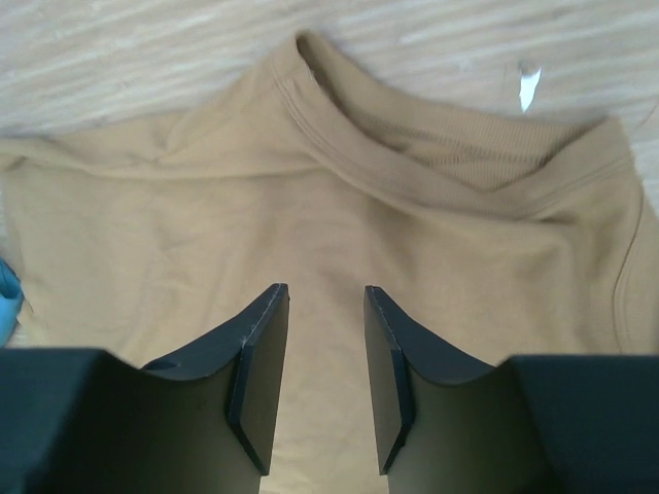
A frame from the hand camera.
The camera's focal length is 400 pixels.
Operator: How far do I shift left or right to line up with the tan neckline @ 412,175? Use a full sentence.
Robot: Laterally, the tan neckline @ 412,175 lies away from the gripper tips by 0.051 m right.
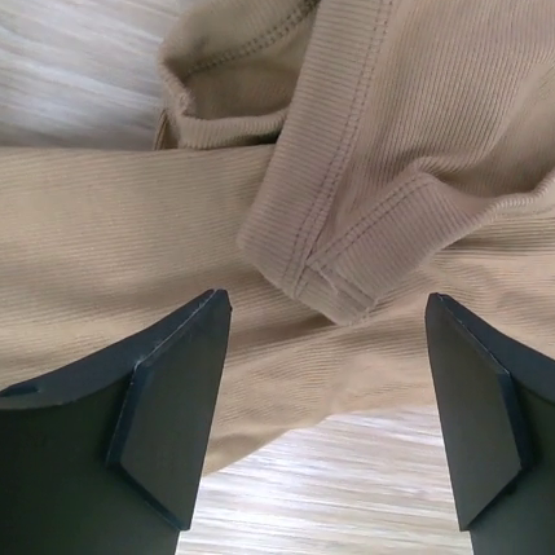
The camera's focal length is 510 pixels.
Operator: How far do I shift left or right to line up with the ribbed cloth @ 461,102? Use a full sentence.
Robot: Laterally, the ribbed cloth @ 461,102 lies away from the gripper tips by 0.044 m right.
